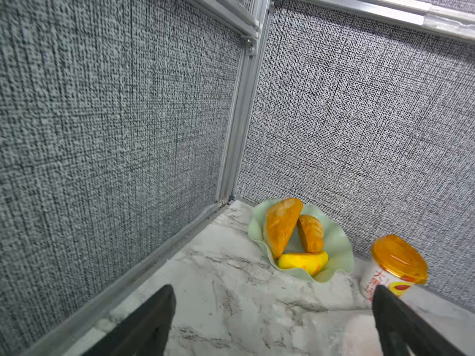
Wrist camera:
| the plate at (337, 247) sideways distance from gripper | right: 15 centimeters |
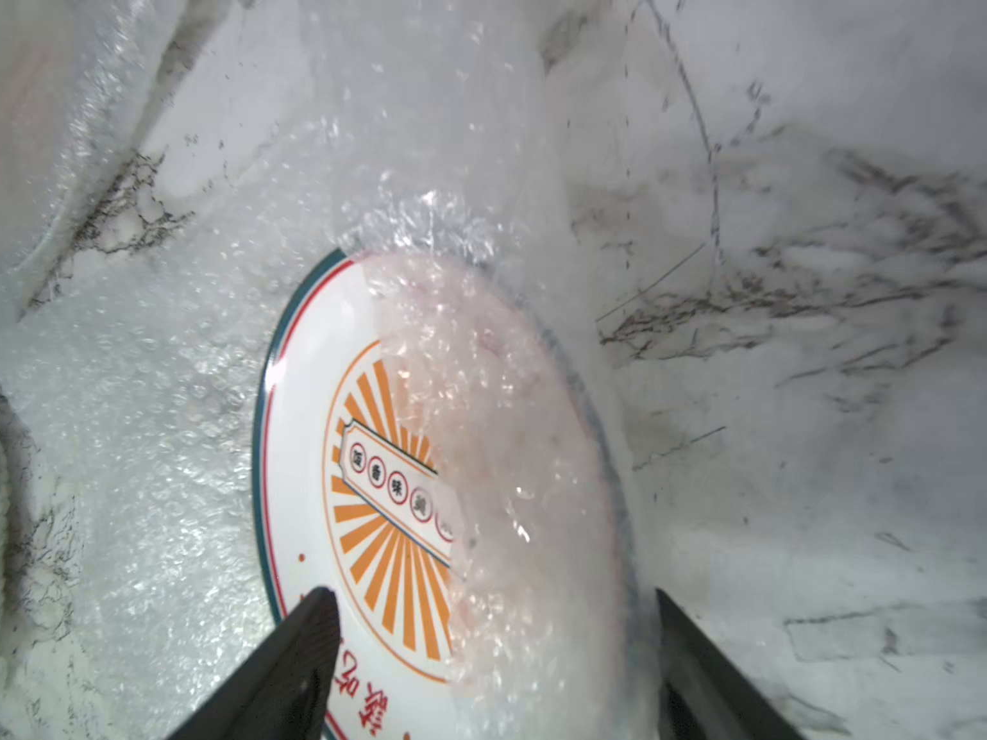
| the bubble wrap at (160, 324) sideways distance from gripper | left: 18 centimeters |
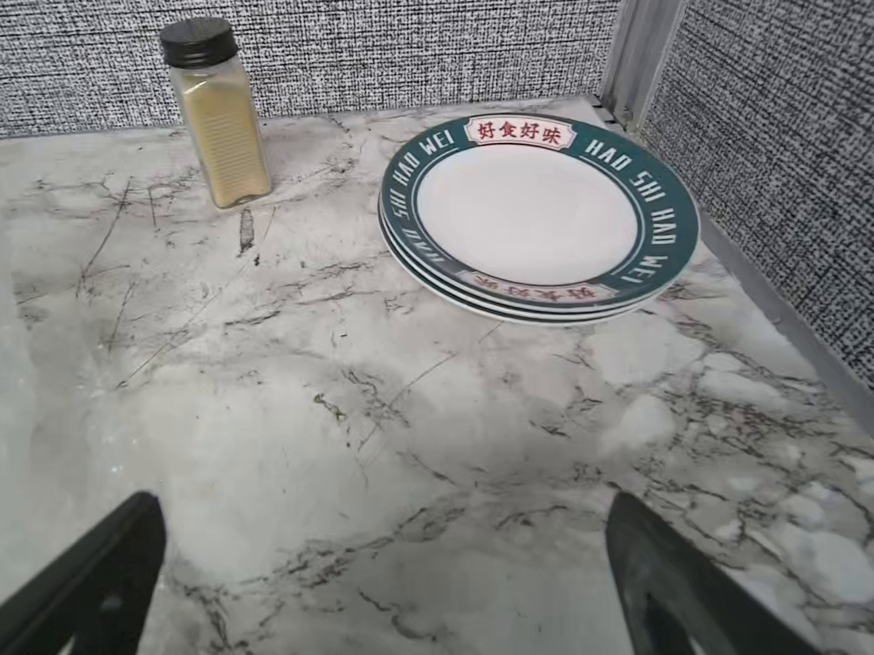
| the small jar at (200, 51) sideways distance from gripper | left: 11 centimeters |
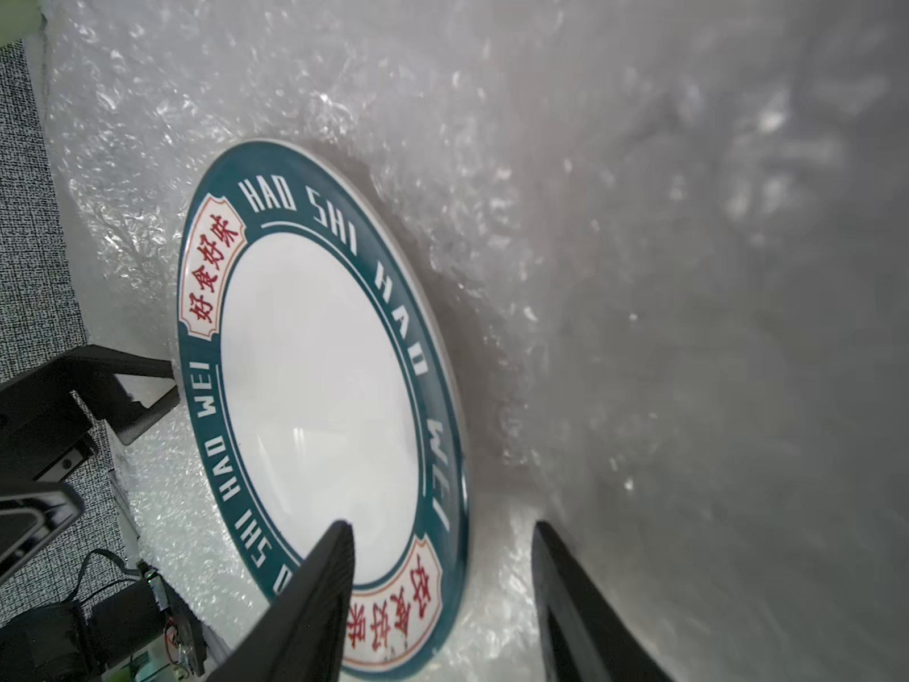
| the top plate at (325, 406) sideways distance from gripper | left: 5 centimeters |
